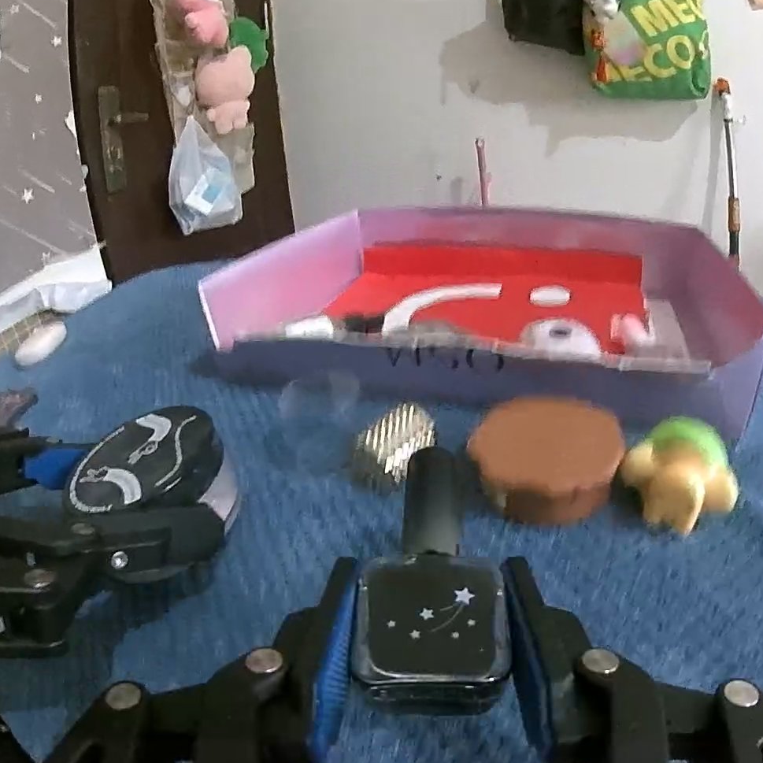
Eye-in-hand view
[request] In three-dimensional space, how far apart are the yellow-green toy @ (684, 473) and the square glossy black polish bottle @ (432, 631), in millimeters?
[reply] 110 millimeters.
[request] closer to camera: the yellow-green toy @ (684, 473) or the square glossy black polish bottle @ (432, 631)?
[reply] The square glossy black polish bottle.
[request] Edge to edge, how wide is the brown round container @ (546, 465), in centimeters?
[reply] 5.6 centimeters.
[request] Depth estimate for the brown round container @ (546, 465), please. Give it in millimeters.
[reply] 171 millimeters.
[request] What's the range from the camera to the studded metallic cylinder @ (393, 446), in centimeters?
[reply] 19.3 centimeters.
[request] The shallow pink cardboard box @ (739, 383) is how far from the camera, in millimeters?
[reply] 188 millimeters.
